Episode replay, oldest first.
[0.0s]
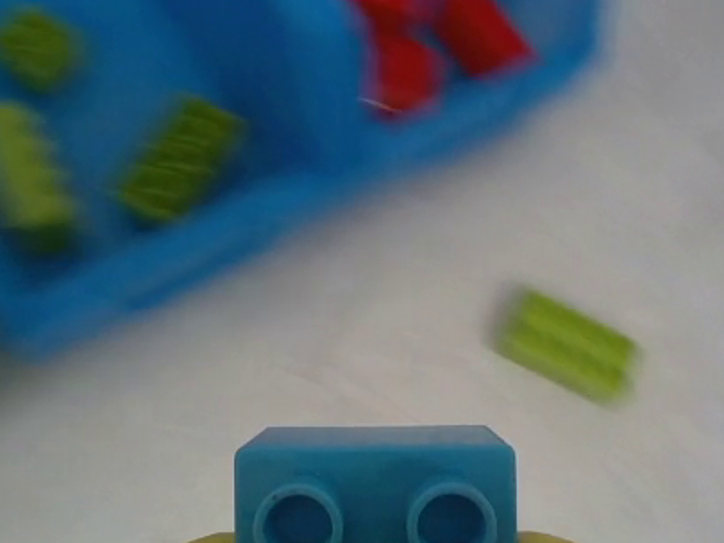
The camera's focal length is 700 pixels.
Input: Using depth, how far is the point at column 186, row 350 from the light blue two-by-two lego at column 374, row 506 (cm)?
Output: Around 26 centimetres
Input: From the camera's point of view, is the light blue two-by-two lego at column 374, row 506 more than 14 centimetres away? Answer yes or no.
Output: No
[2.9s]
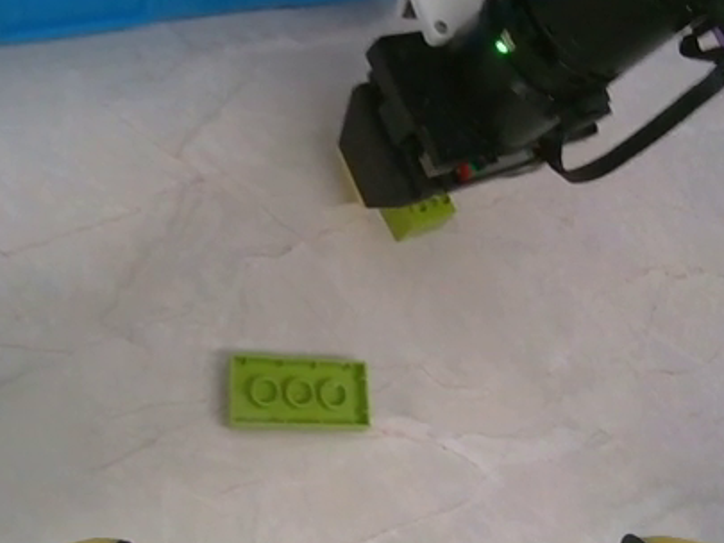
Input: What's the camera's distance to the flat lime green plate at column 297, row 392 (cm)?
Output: Around 31 centimetres
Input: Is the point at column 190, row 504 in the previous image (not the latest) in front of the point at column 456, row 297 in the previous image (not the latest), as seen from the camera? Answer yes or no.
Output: Yes
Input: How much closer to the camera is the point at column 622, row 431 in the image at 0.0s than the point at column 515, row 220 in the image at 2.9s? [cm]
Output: 8 centimetres
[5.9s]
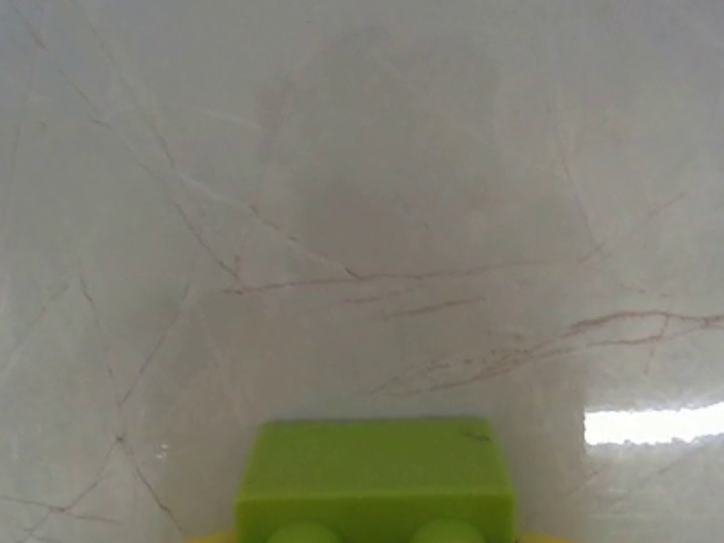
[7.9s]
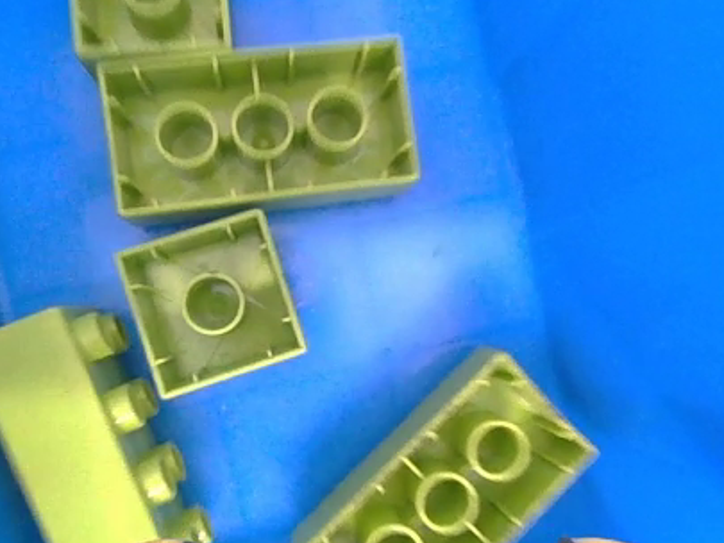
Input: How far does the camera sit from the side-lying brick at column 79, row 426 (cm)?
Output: Around 13 centimetres
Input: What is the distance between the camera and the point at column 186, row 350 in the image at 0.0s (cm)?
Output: Around 32 centimetres
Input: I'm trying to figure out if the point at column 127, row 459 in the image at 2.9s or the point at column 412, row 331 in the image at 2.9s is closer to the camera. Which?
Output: The point at column 127, row 459 in the image at 2.9s
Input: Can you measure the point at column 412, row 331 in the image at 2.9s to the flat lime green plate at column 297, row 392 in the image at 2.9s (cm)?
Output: Around 8 centimetres
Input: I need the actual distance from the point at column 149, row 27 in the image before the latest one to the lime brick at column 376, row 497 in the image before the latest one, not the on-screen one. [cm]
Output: Around 6 centimetres
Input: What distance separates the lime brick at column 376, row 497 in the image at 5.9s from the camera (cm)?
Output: Around 8 centimetres
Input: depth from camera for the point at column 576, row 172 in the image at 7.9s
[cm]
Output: Around 15 centimetres
